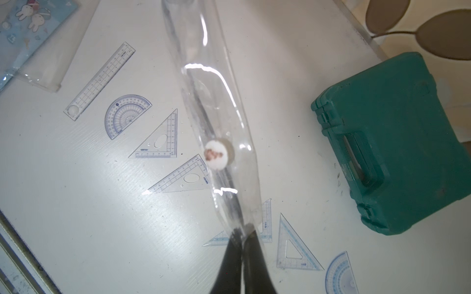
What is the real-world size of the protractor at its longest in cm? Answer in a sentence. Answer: Based on the photo, the length of the protractor is estimated at 8.3cm.
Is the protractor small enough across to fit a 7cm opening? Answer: yes
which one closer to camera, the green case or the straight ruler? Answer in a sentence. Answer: Comparing the green case with the straight ruler, the nearer to the camera is the green case.
